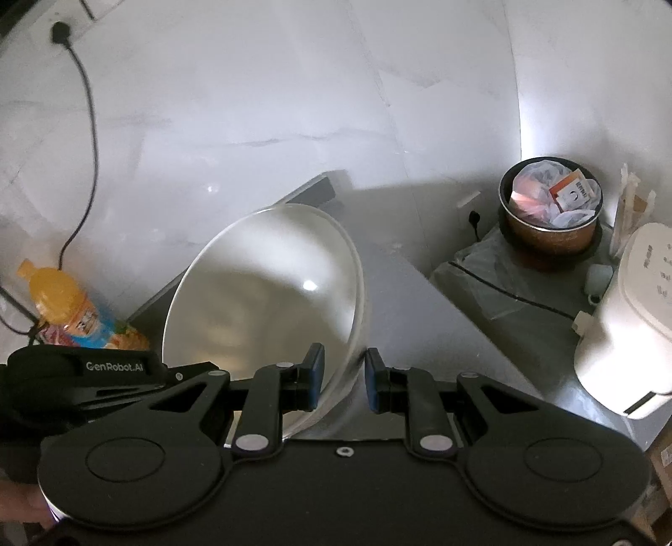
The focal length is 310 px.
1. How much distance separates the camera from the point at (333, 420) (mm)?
299 mm
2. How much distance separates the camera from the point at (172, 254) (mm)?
456 mm
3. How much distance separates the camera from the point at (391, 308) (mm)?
360 mm
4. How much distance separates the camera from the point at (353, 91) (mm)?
438 mm
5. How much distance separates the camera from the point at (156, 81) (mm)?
293 mm
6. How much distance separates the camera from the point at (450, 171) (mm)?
646 mm
